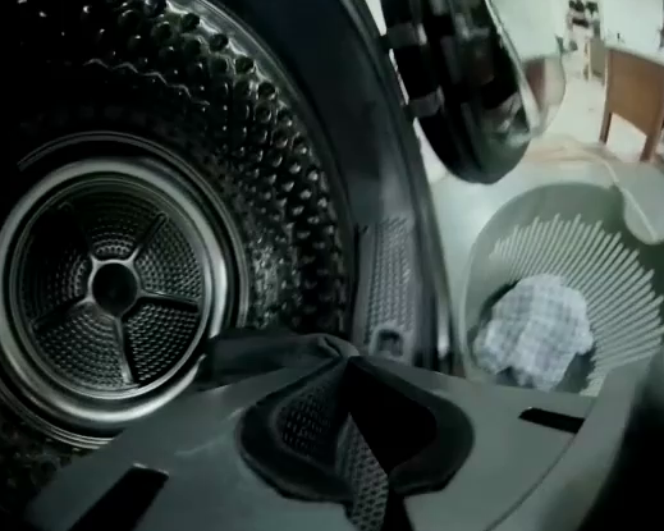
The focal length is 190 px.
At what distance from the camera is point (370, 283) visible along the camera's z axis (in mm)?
180

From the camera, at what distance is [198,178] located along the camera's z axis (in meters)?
0.380

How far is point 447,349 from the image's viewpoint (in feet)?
0.508

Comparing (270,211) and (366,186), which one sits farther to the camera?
(270,211)

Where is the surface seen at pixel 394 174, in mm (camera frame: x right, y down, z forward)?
(61, -90, 174)

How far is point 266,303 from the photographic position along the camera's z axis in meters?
0.448

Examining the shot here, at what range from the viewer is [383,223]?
7.78 inches

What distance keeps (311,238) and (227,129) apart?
25.2 centimetres

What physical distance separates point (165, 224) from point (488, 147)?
593 mm

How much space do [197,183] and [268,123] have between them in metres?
0.242

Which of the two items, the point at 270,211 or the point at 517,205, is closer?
the point at 517,205

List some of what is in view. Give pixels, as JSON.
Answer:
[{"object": "drum", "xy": [109, 280]}, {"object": "dark garment", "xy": [260, 353]}]

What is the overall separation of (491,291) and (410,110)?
38.3 centimetres

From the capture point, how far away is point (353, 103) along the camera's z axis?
13.7 cm

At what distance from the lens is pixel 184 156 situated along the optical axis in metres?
0.337

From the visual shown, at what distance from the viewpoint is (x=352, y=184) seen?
0.203m

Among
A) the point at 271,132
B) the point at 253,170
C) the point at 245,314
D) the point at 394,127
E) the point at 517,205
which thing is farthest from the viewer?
the point at 245,314

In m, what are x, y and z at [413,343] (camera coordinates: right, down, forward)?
(0.071, 0.069, 0.155)
